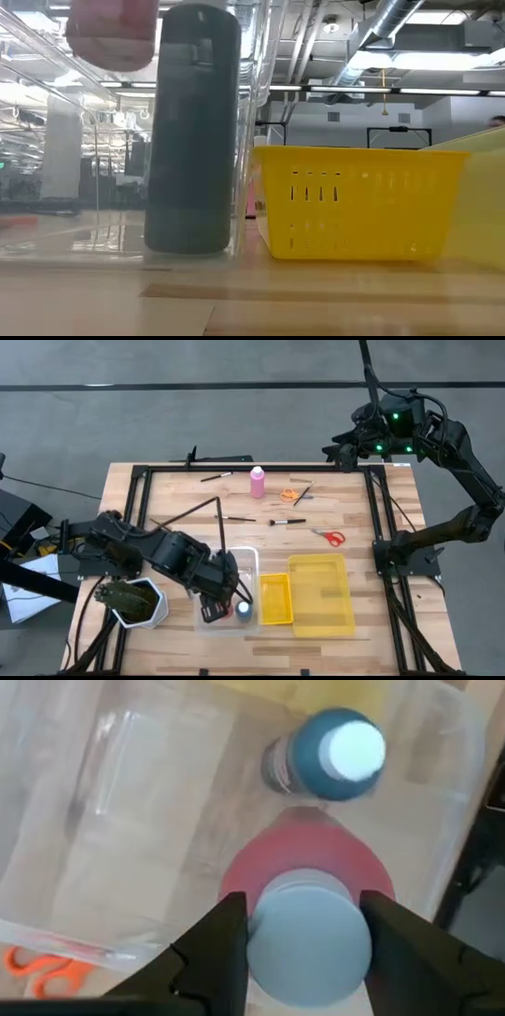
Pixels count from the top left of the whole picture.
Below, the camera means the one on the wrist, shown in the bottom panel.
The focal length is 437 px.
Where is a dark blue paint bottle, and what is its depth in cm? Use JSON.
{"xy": [331, 752], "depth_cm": 20.3}
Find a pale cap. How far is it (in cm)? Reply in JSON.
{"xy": [304, 943], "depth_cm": 9.3}
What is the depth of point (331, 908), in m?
0.092
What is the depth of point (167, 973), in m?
0.064
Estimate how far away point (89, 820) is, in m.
0.350
